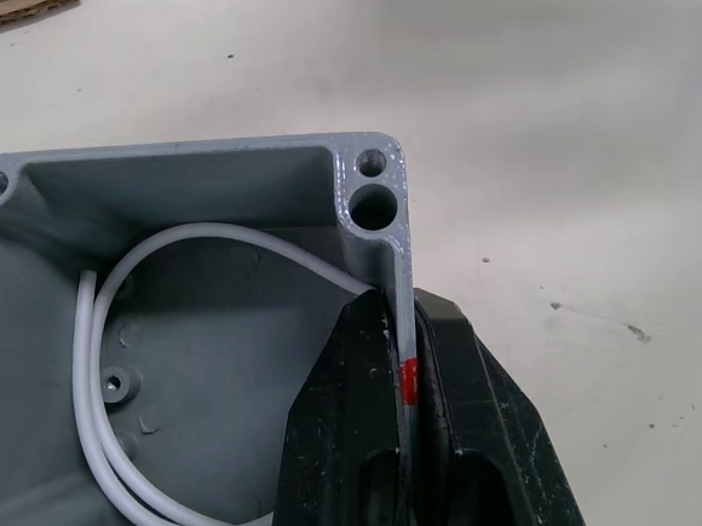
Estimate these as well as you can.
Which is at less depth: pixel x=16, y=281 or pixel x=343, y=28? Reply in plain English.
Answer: Of pixel x=343, y=28 and pixel x=16, y=281, the one nearer the lens is pixel x=16, y=281.
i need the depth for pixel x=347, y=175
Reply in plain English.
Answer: The distance from the camera to pixel x=347, y=175 is 2.9 inches.
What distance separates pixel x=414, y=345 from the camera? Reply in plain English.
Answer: The picture puts pixel x=414, y=345 at a depth of 2.8 inches.
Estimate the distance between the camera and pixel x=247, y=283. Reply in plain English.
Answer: Pixel x=247, y=283 lies at roughly 4.2 inches from the camera.
